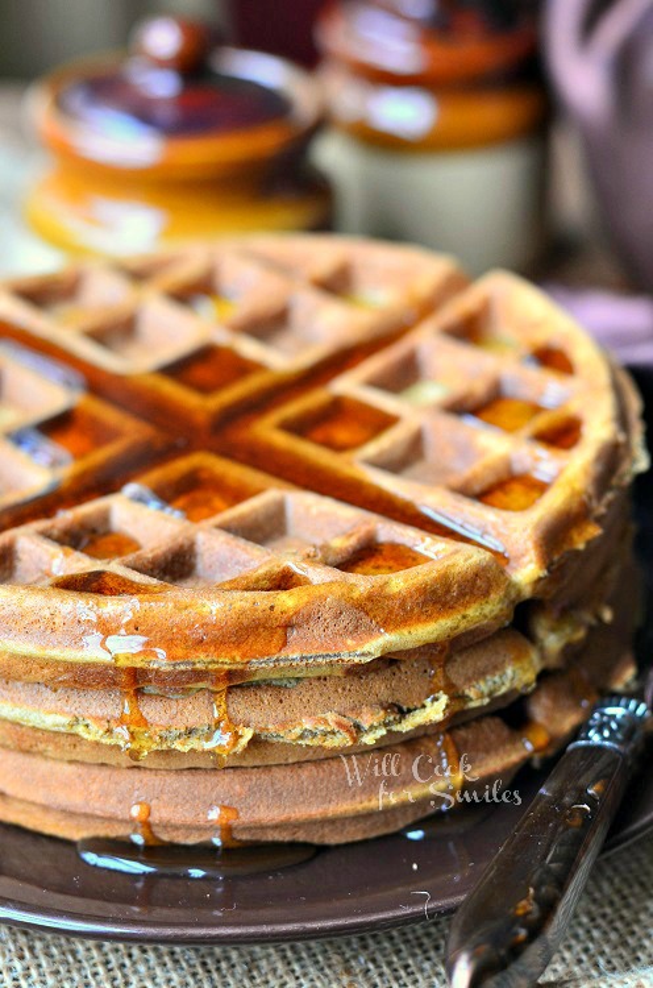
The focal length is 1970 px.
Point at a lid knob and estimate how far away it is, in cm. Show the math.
Position in the image: (174, 44)
Opposite edges: (132, 37), (211, 48)
Span in pixels = √((211 − 132)² + (48 − 37)²) = 80 px
True span ≈ 2.5 cm
Distance from the camera = focal length × true span ÷ span in pixels = 1970 × 2.5 ÷ 80 = 61.6 cm
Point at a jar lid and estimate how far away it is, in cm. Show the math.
Position in the image: (177, 104)
Opposite edges: (32, 109), (319, 102)
Span in pixels = √((319 − 32)² + (109 − 102)²) = 287 px
True span ≈ 9.2 cm
Distance from the camera = focal length × true span ÷ span in pixels = 1970 × 9.2 ÷ 287 = 63.1 cm
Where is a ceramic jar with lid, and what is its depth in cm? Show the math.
Position in the image: (177, 144)
Opposite edges: (55, 157), (316, 128)
Span in pixels = √((316 − 55)² + (157 − 128)²) = 263 px
True span ≈ 8.4 cm
Distance from the camera = focal length × true span ÷ span in pixels = 1970 × 8.4 ÷ 263 = 62.9 cm
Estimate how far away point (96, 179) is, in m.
0.636
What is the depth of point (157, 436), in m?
0.508
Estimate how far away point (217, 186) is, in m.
0.632
